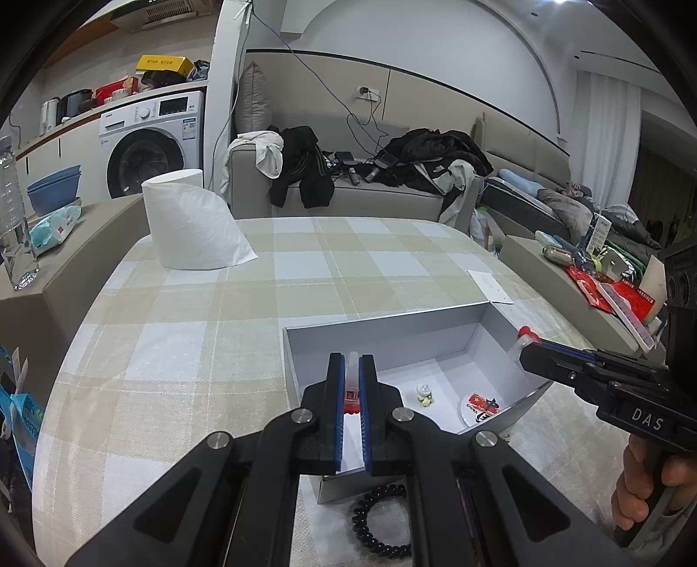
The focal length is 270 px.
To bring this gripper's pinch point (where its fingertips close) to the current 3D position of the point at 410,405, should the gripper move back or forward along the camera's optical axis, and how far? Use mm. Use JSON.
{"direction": "forward", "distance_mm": 67}

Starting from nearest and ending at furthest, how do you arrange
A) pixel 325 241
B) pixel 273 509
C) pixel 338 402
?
pixel 273 509
pixel 338 402
pixel 325 241

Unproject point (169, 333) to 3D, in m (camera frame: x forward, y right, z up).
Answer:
(0.221, -0.176, -0.035)

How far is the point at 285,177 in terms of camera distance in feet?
3.509

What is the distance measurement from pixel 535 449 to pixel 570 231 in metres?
1.671

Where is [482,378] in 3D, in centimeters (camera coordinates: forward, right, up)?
(22.5, 12.7, -7.7)

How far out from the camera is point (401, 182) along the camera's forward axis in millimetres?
1338

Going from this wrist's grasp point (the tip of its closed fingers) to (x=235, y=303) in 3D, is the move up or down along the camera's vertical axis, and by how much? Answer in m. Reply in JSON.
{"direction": "up", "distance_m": 0.029}

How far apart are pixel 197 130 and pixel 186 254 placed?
1098 millimetres

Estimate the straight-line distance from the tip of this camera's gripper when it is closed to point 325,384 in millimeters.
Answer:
35

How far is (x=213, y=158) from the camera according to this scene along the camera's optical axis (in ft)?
3.527

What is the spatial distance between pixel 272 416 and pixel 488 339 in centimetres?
19.7

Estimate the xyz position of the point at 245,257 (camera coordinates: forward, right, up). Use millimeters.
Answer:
(352, -143, 56)

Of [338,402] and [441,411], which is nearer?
[338,402]

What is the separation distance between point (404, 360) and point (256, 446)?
175mm

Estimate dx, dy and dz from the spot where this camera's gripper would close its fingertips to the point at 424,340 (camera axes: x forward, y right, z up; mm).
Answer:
(89, 65, -1)

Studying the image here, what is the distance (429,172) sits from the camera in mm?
1333

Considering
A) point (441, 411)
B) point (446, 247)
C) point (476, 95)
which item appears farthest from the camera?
point (476, 95)

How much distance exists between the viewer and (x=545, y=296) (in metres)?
0.389

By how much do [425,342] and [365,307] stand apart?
0.315ft

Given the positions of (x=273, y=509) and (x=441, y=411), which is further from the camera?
(x=441, y=411)

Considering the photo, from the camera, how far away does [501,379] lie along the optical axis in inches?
8.16

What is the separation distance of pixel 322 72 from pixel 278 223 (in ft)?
5.235

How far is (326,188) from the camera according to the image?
3.703 feet

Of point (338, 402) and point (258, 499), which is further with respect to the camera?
point (338, 402)

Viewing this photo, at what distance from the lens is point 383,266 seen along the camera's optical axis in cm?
38.3

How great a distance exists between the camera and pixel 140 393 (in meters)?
0.161
